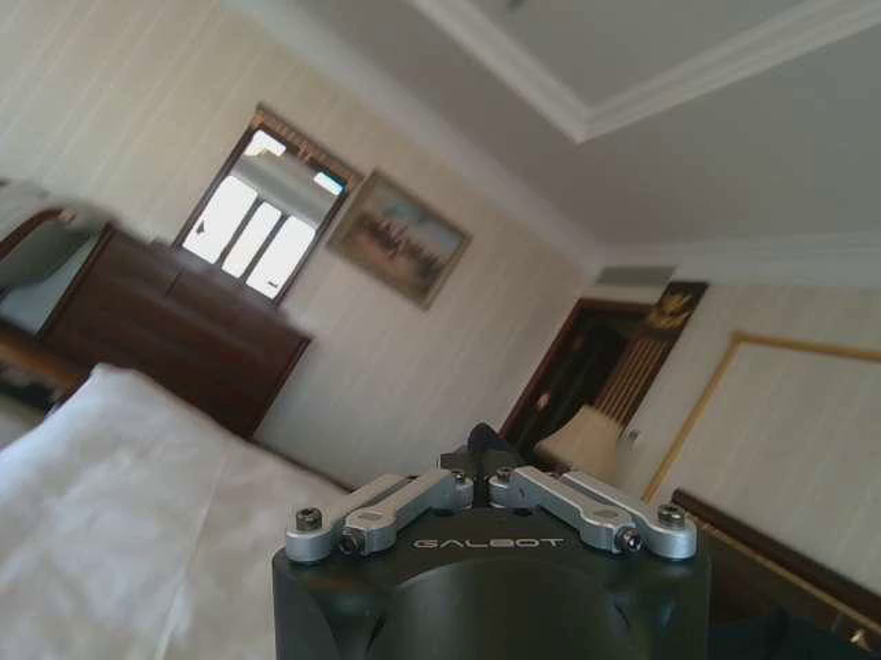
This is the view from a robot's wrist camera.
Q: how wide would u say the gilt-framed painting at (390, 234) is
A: Looks like 0.8 meters.
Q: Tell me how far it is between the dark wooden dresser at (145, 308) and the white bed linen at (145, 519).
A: Around 2.1 meters.
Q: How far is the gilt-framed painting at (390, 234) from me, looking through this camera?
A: The camera is 3.5 meters from the gilt-framed painting at (390, 234).
